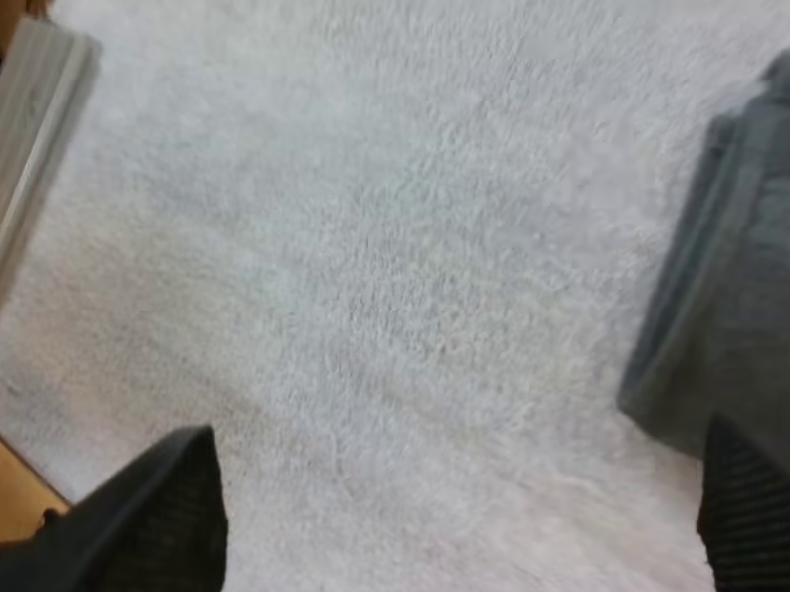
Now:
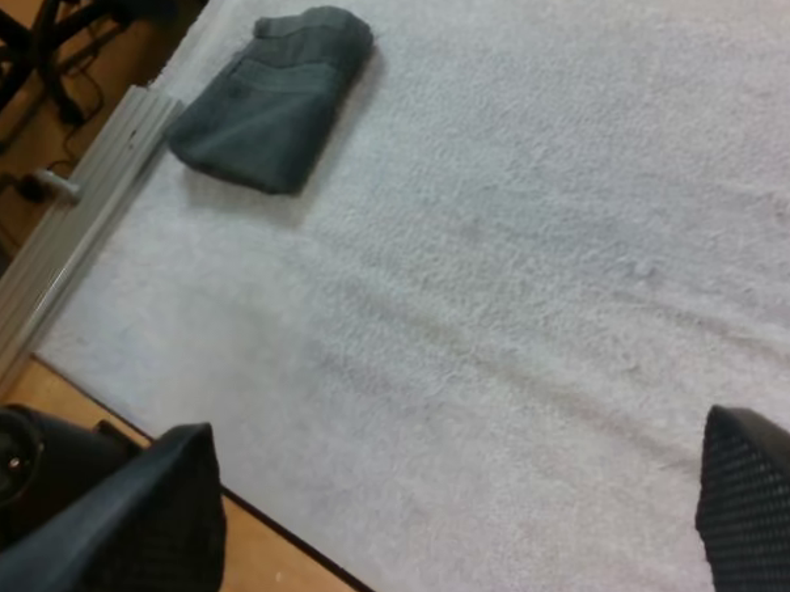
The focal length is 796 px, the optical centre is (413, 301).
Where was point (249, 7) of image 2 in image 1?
out of view
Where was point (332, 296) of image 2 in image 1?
[313, 360]
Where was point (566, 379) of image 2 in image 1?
[668, 540]
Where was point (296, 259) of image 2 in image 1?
[261, 298]
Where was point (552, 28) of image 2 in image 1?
out of view
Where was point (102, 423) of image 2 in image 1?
[47, 514]
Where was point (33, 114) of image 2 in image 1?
out of view
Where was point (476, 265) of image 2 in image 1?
[515, 330]
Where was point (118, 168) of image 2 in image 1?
[23, 146]
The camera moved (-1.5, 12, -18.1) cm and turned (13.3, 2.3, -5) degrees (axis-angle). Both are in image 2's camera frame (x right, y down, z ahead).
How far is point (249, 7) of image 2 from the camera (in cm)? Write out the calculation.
Match in image 1: out of view, so can't triangulate
Depth: about 76.4 cm
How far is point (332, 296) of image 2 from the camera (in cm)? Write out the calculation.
Match in image 1: (313, 360)
Lens distortion: small
Corrected for the turn = (313, 360) rotated by (-13.3, -2.3, 5) degrees = (262, 542)
Disparity in y = 542 - 296 = 246 px
Pixels from centre = 542 - 301 = 241 px
Depth = (focal length * move down - pixels from centre * move ahead) / disparity = (796 * 12 - 241 * (-18.1)) / 246 = (9552 - (-4362.1)) / 246 = 13914.1 / 246 = 56.6 cm
